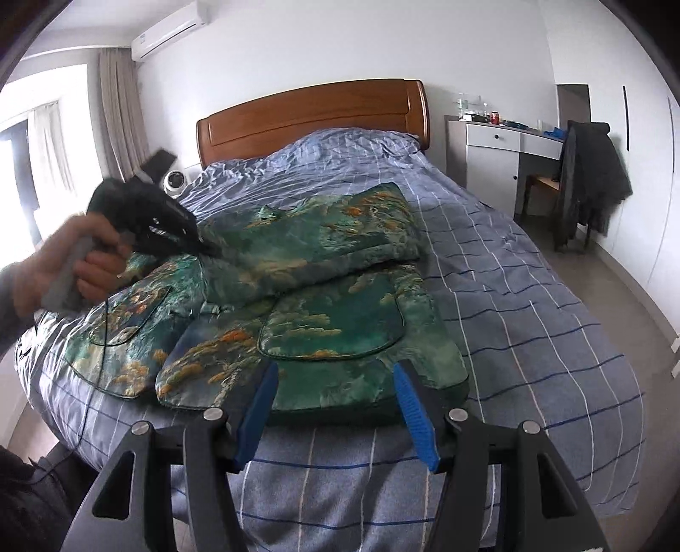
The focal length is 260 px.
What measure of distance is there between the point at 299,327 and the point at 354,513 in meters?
0.172

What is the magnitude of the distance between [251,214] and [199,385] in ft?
1.743

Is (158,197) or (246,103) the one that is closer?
(158,197)

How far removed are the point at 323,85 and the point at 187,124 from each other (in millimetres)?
1330

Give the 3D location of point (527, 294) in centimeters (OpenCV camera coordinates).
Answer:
(24.5, 0.4, 26.8)

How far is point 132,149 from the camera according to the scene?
5.519 ft

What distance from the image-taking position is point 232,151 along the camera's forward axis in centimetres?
177.3

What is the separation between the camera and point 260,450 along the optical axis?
0.583 feet

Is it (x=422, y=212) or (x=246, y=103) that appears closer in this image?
(x=422, y=212)

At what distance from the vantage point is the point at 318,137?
1.435 meters

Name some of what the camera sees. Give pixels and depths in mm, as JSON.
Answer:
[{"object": "green patterned jacket", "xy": [332, 276], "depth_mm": 313}, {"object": "bed", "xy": [531, 323], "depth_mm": 224}]

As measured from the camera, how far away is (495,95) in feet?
4.439

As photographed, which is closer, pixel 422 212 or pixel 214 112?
pixel 422 212

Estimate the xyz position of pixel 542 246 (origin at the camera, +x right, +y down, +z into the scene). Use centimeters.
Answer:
(143.0, -31.1, 137.1)

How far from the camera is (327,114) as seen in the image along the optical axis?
1.585m

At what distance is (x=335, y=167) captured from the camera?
1.218m

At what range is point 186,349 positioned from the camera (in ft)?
0.761

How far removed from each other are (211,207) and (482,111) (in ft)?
6.650
